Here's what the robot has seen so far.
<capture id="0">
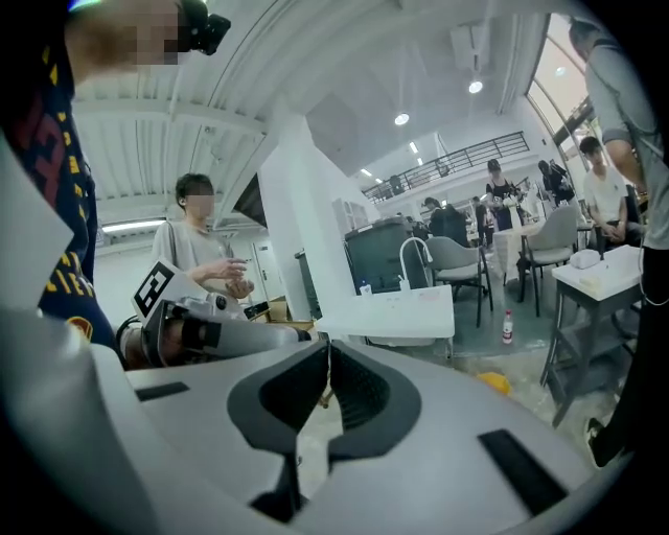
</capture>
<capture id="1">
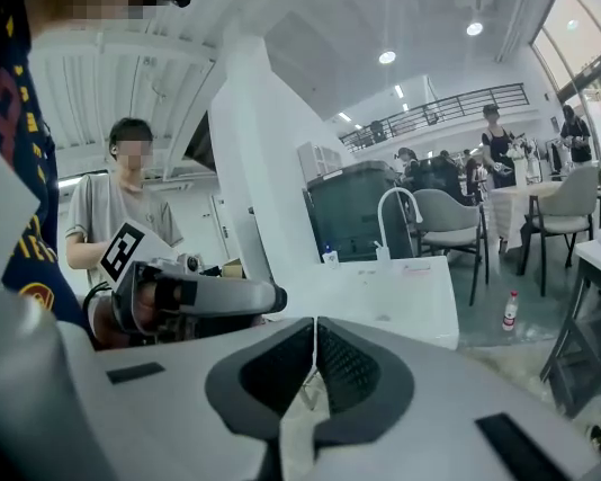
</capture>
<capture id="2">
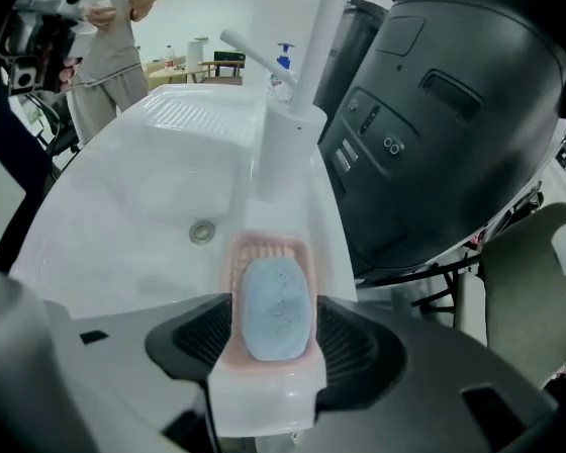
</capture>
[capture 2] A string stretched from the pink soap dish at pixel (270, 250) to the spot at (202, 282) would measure 21 cm.
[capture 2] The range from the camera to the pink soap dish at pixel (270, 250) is 16 cm.
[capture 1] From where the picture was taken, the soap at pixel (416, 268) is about 59 cm away.
